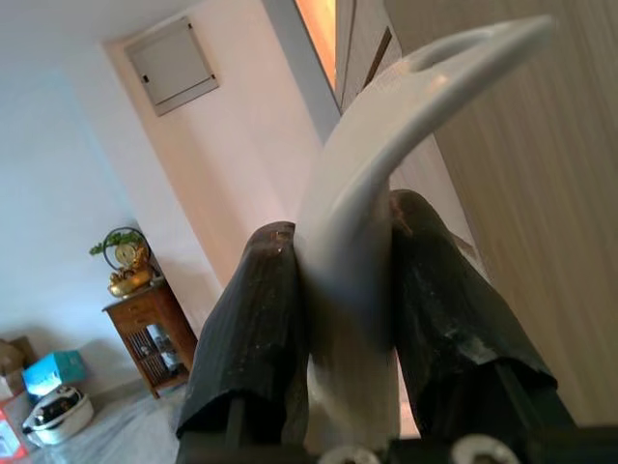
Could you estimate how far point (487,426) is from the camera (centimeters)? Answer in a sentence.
Point (487,426) appears at a camera distance of 7.7cm.

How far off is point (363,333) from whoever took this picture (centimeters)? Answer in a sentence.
Along the camera's viewing axis, point (363,333) is 7.5cm out.

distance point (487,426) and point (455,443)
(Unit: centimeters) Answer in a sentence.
In the real scene, point (487,426) and point (455,443) are separated by 1.5cm, point to point.

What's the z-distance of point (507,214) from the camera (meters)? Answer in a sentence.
Looking through the camera, point (507,214) is about 0.484m away.

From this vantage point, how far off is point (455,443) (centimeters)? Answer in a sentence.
The range from the camera to point (455,443) is 6.6cm.

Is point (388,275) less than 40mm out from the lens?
Nope

